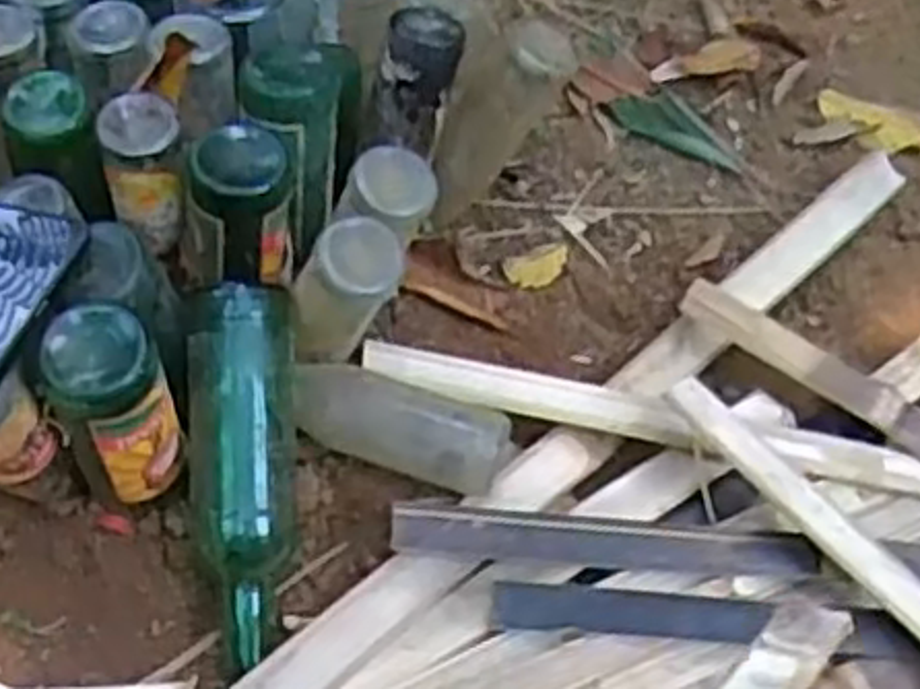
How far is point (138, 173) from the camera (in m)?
0.881
